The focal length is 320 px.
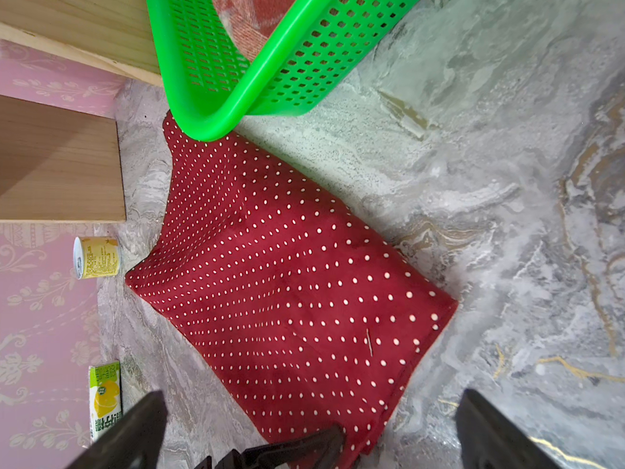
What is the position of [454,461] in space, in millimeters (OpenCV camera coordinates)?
(88, 130, 202)

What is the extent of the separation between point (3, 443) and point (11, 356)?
152 millimetres

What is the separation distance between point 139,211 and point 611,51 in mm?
593

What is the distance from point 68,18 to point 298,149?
0.650 ft

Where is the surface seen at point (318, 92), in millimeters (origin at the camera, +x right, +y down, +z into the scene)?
(4, -102, 245)

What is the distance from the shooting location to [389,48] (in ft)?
0.746

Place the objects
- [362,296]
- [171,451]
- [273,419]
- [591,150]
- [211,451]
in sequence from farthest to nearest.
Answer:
[171,451]
[211,451]
[273,419]
[362,296]
[591,150]

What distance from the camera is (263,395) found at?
303mm

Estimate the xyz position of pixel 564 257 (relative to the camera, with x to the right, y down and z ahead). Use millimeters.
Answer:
(127, 11, 165)

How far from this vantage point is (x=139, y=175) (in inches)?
21.52

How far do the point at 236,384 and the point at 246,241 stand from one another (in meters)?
0.136

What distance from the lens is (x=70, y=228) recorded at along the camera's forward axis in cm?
76.6

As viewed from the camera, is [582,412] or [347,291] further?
[347,291]

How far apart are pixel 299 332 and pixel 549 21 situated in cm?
24.6

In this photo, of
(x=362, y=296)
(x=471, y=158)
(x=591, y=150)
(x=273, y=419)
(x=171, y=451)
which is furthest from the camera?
(x=171, y=451)

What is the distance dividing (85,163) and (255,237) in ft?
1.586

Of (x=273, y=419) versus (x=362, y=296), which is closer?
(x=362, y=296)

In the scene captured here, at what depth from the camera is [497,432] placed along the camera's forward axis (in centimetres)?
7.8

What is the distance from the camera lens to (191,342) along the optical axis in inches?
15.68

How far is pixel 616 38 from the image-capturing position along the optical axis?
0.151 m

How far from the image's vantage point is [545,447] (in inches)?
6.74

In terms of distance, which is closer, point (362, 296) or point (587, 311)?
point (587, 311)

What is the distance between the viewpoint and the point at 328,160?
0.875 ft
